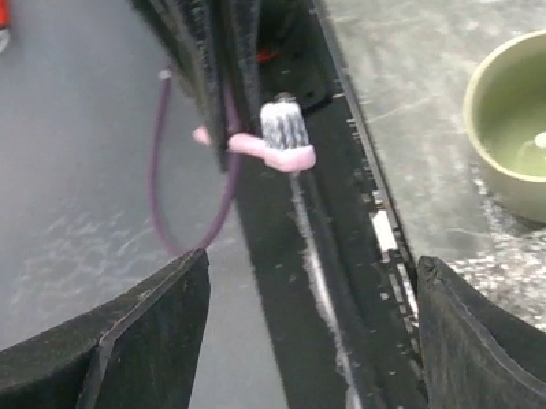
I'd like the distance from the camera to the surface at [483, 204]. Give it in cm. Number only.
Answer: 40.7
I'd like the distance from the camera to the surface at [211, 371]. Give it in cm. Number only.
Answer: 48.1
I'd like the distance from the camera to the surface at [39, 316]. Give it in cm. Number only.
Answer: 58.7
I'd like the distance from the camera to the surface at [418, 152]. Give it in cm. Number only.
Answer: 43.9
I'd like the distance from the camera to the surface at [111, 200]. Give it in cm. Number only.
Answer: 57.3
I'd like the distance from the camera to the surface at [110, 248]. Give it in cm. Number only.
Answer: 56.2
